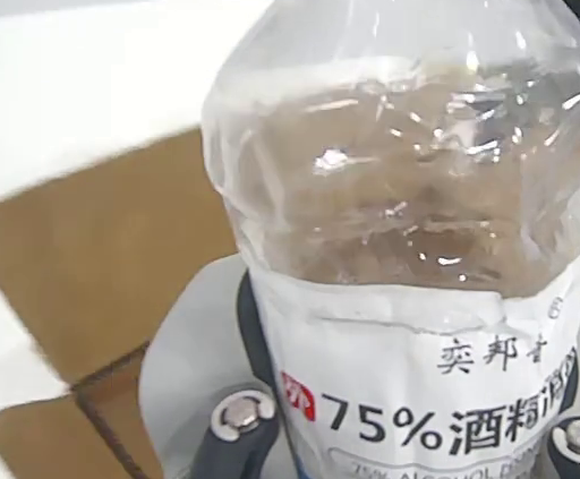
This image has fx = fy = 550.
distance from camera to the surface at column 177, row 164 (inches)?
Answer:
11
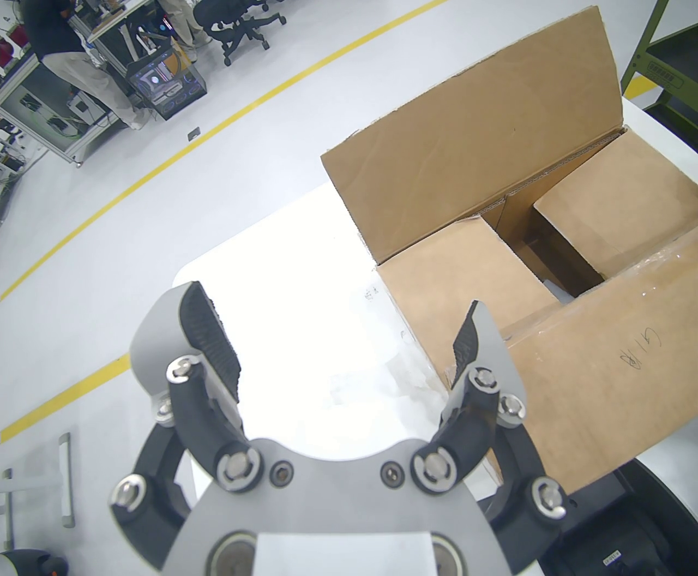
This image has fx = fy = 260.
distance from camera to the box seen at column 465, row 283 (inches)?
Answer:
10
